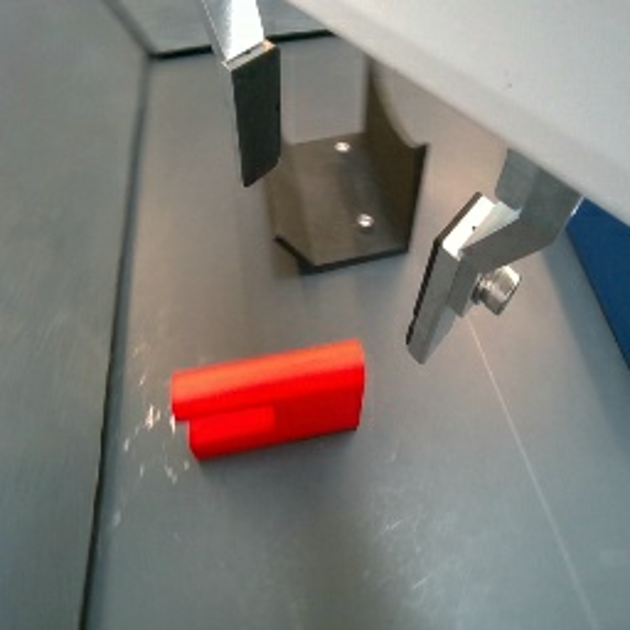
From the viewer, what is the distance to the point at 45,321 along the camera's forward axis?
237 millimetres

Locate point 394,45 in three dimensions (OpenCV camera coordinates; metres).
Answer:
(0.017, -0.040, 0.075)

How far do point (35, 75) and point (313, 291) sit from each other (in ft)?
0.889

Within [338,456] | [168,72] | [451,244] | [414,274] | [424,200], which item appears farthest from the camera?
[168,72]

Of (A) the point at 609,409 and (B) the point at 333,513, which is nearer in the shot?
(B) the point at 333,513

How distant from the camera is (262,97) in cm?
15.5

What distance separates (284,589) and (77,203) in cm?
25.5

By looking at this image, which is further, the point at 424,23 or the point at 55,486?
the point at 55,486

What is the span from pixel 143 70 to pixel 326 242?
0.302 metres

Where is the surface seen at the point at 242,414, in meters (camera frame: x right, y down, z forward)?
(-0.036, 0.041, 0.215)

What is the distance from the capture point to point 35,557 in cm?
18.6

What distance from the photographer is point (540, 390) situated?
0.813ft

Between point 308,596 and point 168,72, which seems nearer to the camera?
point 308,596

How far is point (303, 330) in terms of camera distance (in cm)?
27.5

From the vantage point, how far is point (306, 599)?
19.8 cm

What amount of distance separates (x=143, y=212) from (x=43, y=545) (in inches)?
8.42

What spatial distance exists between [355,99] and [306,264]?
19.1 centimetres

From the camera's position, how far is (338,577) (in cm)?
20.2

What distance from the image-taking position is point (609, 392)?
245 millimetres

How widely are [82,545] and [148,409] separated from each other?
0.068m

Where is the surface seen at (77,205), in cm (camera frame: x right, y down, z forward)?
(-17.6, -6.4, 29.2)

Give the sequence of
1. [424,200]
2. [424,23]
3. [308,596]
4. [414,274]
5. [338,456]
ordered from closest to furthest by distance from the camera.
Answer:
[424,23]
[308,596]
[338,456]
[414,274]
[424,200]

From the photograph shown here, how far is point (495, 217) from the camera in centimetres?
9.7
